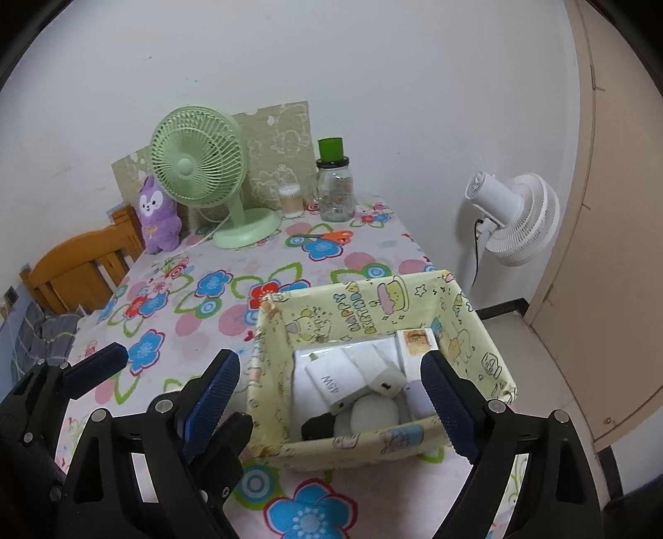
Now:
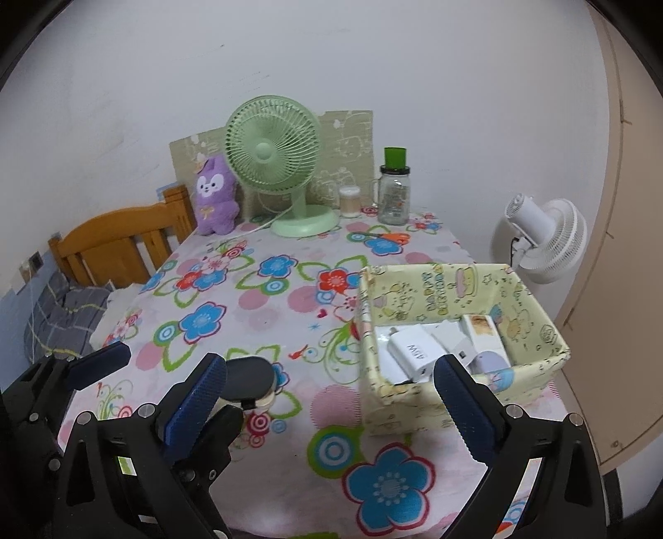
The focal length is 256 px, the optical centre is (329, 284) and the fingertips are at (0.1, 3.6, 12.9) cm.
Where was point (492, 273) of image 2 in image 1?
[426, 283]
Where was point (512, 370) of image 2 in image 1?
[422, 426]
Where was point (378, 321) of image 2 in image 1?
[297, 346]
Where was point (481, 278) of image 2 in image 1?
[412, 290]
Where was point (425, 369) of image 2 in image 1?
[343, 403]
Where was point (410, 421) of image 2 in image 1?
[319, 464]
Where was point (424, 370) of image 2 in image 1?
[342, 404]
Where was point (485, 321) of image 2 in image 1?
[423, 337]
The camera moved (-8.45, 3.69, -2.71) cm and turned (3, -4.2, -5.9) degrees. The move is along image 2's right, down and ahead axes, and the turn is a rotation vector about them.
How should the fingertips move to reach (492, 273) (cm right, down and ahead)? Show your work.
In image 1: (426, 283)
Lens distortion: too large to triangulate
Depth ≈ 27.1 cm
Right of the camera ≈ 20.2 cm
Down from the camera ≈ -1.3 cm
From the fingertips = (right, down, depth) - fingertips = (20.2, -1.3, 27.1) - (0.1, 3.6, 12.9) = (20.1, -4.9, 14.2) cm
Is that point where the fingertips would close? no
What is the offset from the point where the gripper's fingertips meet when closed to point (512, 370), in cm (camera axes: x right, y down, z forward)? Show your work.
In image 1: (422, 426)
Lens distortion: noticeable, but triangulation still works here
Without the rotation = (422, 426) rotated by (-3, 4.2, 5.9) degrees = (430, 459)
Shift in y = 459 - 370 = 89 px
Pixels from centre = 459 - 284 = 175 px
Depth = (focal length · move down - pixels from centre · move ahead) / shift = (256 · 3.69 - 175 · (-2.71)) / 89 = (944.64 - (-474.25)) / 89 = 1418.89 / 89 = 15.9 cm
Right of the camera ≈ 14.8 cm
Down from the camera ≈ 7.0 cm
From the fingertips = (right, down, depth) - fingertips = (14.8, 7.0, 15.9) - (0.1, 3.6, 12.9) = (14.7, 3.4, 3.0) cm
Is that point where the fingertips would close? no
